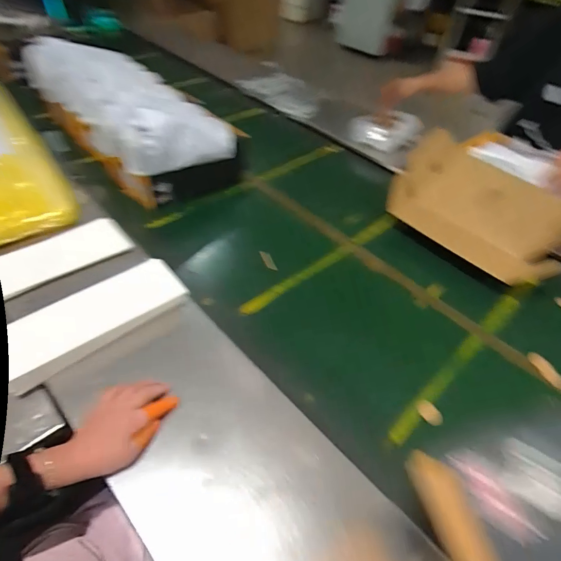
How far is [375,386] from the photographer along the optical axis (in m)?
0.821

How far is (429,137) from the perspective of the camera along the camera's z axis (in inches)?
45.28

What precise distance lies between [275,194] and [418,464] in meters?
0.831

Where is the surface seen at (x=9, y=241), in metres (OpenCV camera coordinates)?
(-0.566, -0.082, 0.796)

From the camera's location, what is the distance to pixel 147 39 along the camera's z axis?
223.9cm

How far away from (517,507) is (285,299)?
0.579 metres

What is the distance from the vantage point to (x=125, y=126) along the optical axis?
34.01 inches

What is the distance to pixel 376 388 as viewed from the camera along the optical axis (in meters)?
0.820

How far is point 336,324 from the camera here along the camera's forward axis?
2.625 ft

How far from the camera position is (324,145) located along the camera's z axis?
1.293 meters

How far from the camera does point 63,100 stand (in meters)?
1.062

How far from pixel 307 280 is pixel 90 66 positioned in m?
0.870

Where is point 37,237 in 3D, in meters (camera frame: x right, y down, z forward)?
(-0.524, -0.092, 0.822)

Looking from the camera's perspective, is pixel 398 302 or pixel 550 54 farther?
pixel 550 54

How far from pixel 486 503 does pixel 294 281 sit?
0.611 m

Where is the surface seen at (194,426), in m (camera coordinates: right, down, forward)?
(-0.132, 0.224, 0.586)

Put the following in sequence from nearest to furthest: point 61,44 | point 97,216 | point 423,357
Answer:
point 423,357
point 97,216
point 61,44

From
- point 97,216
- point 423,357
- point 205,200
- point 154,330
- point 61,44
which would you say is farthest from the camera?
point 61,44

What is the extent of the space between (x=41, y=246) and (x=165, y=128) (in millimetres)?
376

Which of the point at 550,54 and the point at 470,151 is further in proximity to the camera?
the point at 550,54

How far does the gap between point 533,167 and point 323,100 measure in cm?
82.5

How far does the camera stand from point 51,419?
58.3 cm

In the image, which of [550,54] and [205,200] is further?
[550,54]
